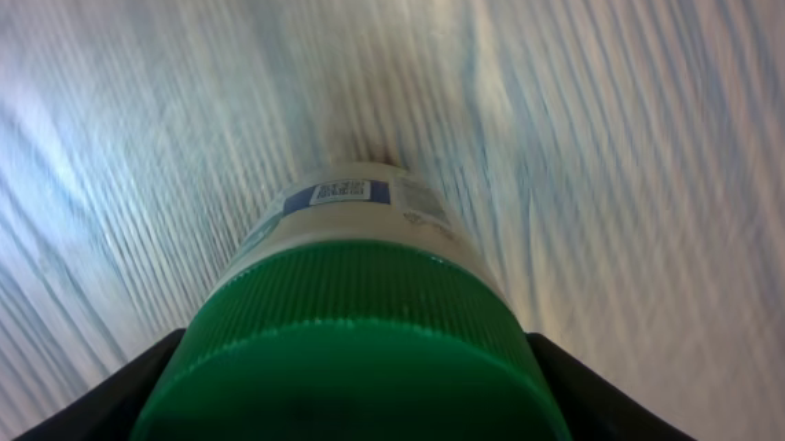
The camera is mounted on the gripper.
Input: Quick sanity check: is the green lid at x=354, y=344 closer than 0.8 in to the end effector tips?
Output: no
